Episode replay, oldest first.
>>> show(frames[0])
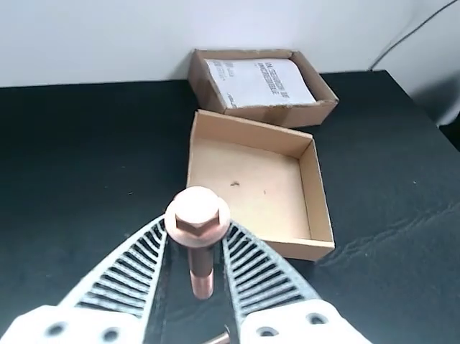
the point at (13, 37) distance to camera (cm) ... 32.8
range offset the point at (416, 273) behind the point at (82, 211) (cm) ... 9.5
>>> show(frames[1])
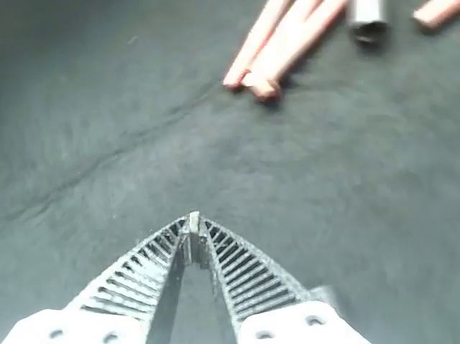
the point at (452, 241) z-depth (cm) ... 12.9
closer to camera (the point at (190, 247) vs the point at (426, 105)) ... point at (190, 247)
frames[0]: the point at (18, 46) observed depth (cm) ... 33.7
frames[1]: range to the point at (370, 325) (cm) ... 12.9
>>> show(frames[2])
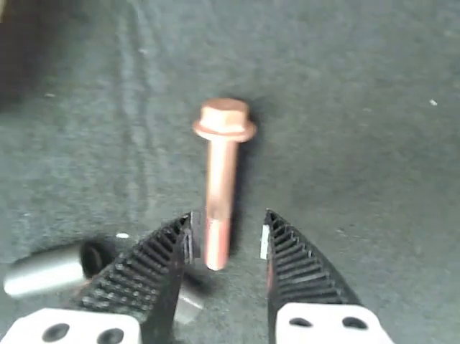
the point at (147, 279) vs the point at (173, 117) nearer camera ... point at (147, 279)
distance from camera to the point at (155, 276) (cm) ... 9.3
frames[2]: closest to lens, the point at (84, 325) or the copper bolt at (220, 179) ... point at (84, 325)
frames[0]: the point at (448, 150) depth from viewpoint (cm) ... 59.4
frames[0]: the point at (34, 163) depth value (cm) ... 31.8
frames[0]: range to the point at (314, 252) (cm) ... 34.2
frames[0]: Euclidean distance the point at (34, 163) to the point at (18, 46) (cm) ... 12.5
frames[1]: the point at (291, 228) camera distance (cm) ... 14.8
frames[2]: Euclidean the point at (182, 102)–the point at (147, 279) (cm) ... 7.4
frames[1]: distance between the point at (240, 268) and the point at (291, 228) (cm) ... 5.7
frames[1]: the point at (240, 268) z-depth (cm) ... 9.7
